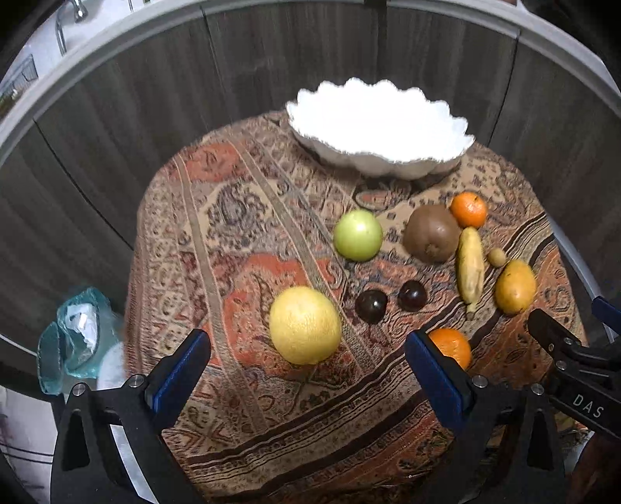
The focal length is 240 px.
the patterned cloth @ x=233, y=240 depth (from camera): 10.1 in
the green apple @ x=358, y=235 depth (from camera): 8.3 in
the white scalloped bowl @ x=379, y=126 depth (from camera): 14.2 in
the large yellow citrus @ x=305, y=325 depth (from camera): 6.2 in
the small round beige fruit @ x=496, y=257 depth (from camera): 8.1 in
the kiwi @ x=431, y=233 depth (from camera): 7.8 in
